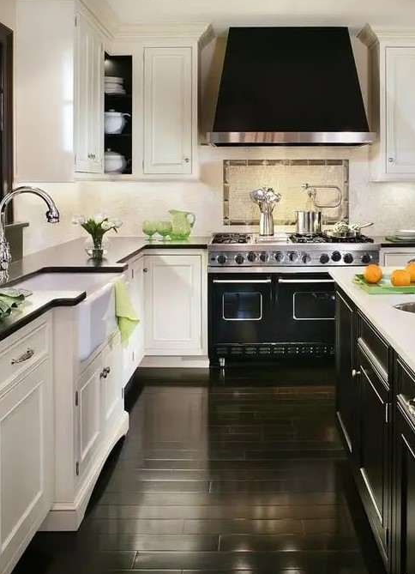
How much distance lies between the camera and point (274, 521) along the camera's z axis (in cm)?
289

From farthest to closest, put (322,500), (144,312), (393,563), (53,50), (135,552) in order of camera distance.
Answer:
(144,312)
(53,50)
(322,500)
(135,552)
(393,563)

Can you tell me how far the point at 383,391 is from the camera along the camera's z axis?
7.80 ft

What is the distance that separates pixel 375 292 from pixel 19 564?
1723mm

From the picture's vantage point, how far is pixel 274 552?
263 centimetres

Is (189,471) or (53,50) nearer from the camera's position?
(189,471)

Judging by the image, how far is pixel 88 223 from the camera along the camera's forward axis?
446 centimetres

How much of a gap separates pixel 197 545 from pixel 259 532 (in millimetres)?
265

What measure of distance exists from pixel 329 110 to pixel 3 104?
8.15ft

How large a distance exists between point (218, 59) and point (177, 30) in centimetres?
55

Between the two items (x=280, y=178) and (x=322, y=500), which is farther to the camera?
(x=280, y=178)

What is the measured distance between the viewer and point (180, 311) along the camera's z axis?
209 inches

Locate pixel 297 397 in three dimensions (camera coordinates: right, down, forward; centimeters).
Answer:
(58, 71, 462)

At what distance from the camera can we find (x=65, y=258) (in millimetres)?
4348

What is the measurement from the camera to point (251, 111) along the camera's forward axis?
5430 millimetres

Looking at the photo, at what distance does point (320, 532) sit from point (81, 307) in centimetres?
128

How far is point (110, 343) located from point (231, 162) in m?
2.78

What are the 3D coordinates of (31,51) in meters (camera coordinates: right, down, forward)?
(-1.08, -1.44, 4.31)

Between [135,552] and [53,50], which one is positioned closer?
[135,552]

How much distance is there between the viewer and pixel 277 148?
588cm

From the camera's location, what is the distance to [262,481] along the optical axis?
329 cm

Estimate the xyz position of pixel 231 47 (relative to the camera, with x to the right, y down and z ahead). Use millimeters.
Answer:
(189, -1850, 5487)

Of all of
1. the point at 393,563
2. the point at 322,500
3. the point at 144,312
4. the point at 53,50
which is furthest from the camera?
the point at 144,312
